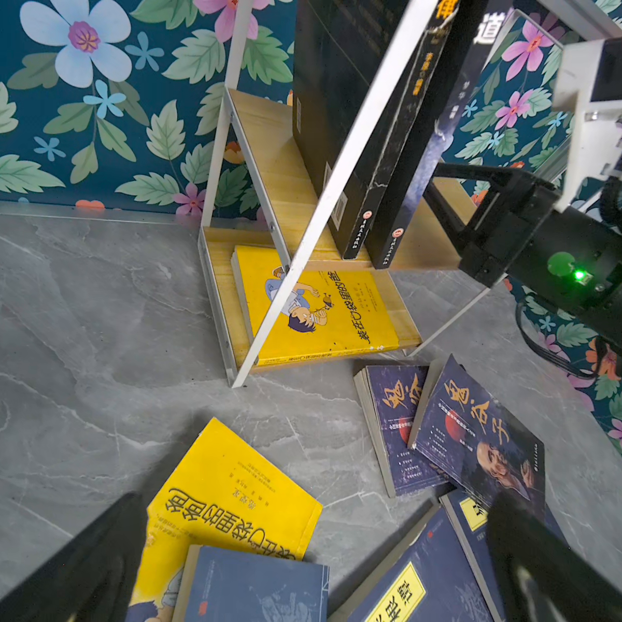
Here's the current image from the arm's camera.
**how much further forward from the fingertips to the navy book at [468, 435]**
288 millimeters

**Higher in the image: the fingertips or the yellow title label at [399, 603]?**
the fingertips

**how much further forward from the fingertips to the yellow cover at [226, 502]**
154 millimeters

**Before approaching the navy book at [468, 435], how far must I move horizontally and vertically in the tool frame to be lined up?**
207 millimeters to the right, 260 millimeters down

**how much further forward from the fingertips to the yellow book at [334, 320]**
335 millimeters

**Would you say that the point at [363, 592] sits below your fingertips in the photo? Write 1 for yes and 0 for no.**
1

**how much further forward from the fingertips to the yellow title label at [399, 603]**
122 millimeters

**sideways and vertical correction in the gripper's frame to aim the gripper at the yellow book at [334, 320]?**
24 millimeters to the right, 119 millimeters down

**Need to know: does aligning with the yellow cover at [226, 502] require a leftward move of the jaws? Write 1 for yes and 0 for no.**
1

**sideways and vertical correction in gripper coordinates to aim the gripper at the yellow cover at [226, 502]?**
82 millimeters to the left, 199 millimeters down

